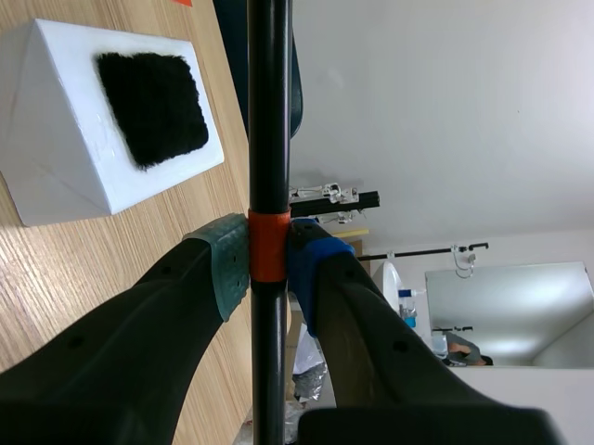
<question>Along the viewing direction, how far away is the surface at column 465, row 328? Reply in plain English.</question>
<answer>Relative to the camera, the surface at column 465, row 328 sits at a depth of 106.4 in.</answer>
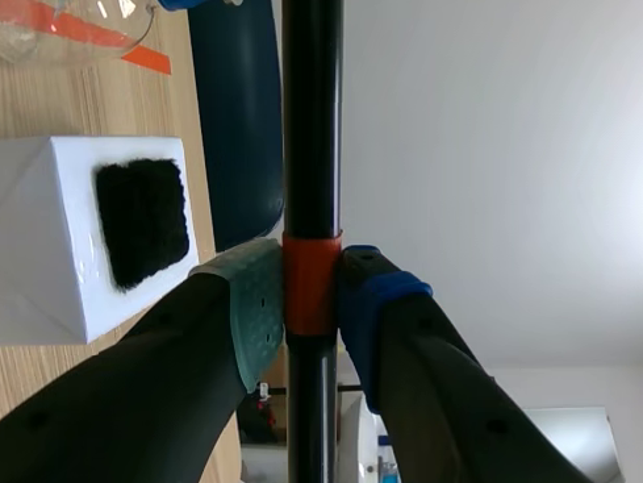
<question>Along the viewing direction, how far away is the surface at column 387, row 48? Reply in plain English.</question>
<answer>Relative to the camera, the surface at column 387, row 48 sits at a depth of 52.2 in.</answer>
